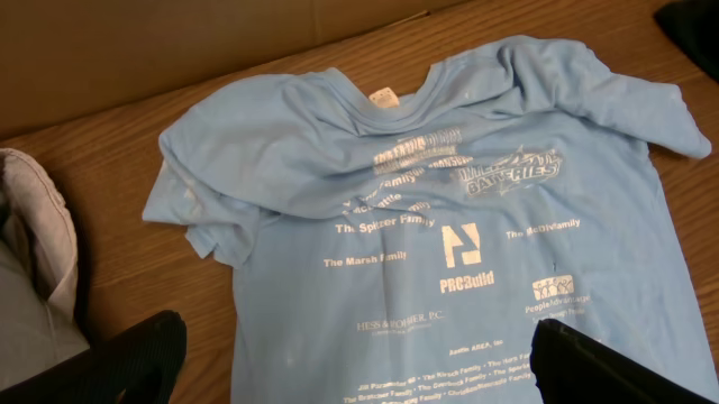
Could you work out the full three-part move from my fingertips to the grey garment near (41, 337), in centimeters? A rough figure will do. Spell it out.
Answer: Left by twenty-two centimetres, down by twelve centimetres, forward by eleven centimetres.
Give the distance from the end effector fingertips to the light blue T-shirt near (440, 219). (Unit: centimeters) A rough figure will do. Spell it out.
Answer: Twenty-nine centimetres.
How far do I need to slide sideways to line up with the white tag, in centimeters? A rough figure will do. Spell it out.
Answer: Right by two centimetres.
